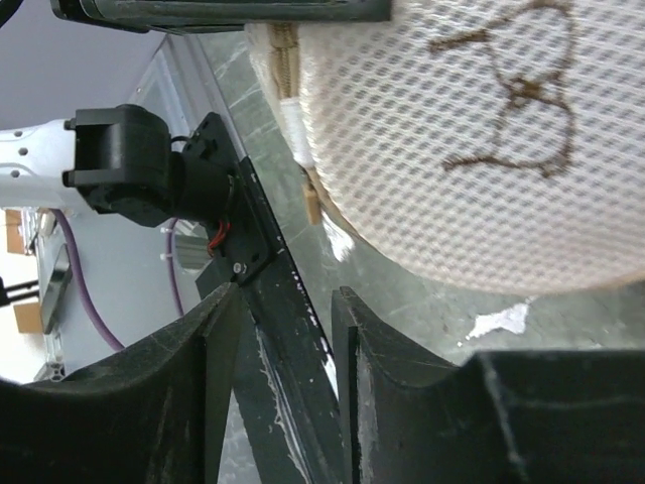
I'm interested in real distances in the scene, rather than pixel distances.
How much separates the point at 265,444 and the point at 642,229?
1.051ft

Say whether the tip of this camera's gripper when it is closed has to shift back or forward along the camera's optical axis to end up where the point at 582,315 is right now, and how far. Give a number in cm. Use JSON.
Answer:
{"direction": "forward", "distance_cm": 8.9}

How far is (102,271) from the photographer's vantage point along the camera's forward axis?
62.0 centimetres

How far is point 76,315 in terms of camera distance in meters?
0.66

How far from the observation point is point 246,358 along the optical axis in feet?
1.29

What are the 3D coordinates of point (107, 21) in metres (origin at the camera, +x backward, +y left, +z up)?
(-0.125, 0.064, 0.065)

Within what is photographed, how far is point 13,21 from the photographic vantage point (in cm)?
49.1

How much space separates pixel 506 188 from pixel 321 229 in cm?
22.8

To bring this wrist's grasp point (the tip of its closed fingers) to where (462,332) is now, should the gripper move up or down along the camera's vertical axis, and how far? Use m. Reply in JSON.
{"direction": "down", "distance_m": 0.038}

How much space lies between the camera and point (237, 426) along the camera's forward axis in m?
0.39

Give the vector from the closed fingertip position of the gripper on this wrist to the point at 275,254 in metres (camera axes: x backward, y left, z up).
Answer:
(-0.243, 0.030, 0.007)

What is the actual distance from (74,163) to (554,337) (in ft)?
1.13

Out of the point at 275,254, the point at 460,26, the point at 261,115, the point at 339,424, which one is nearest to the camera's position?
the point at 460,26

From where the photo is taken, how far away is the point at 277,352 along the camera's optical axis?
1.224 feet

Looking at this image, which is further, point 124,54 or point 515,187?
point 124,54

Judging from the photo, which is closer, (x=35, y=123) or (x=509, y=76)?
(x=509, y=76)

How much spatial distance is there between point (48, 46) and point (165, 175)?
343 mm

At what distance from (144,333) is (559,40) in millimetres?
512

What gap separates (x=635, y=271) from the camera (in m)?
0.15

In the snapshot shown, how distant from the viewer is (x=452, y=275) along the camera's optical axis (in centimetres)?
16.0

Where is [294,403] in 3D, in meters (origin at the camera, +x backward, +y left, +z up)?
(-0.353, 0.023, -0.131)

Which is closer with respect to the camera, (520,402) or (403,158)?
(520,402)

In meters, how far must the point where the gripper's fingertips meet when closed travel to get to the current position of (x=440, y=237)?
0.06

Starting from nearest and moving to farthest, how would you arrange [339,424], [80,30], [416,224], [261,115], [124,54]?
[416,224]
[339,424]
[261,115]
[80,30]
[124,54]

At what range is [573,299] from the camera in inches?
9.48

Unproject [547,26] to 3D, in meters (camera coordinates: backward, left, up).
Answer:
(-0.125, -0.063, 0.061)

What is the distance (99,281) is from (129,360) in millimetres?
617
